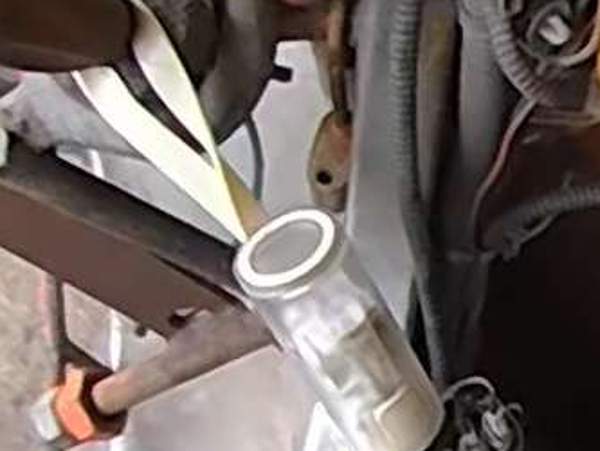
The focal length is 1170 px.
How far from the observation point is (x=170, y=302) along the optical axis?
0.476m

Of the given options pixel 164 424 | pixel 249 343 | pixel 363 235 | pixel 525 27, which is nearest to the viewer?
pixel 525 27

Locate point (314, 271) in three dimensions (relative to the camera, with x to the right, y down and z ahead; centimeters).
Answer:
(0.4, 1.2, 30.6)

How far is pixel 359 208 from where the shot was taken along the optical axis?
1.247ft

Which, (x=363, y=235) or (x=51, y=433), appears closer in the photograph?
(x=363, y=235)

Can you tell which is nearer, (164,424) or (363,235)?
(363,235)

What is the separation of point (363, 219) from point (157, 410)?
0.380 metres

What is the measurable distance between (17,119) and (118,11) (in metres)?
0.070

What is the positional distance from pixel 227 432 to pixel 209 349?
243 millimetres

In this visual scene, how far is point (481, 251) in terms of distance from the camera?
0.406m

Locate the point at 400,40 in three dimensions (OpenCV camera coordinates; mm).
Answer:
(28, -51, 325)

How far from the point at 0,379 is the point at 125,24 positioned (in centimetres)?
112.9

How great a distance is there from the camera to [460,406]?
0.369 m

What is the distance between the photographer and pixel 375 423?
13.45 inches

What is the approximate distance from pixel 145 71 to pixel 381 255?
0.380 feet

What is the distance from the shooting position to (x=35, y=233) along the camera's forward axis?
1.386 ft

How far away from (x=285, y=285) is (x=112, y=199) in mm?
98

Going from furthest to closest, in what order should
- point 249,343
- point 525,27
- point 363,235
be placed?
point 249,343, point 363,235, point 525,27

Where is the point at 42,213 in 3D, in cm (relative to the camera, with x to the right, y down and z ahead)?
(-8.7, -0.4, 41.4)

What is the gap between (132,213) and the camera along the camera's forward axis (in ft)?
1.294

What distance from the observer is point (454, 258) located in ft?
1.350

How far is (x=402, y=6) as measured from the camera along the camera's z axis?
319mm

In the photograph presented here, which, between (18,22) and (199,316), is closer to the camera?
(18,22)
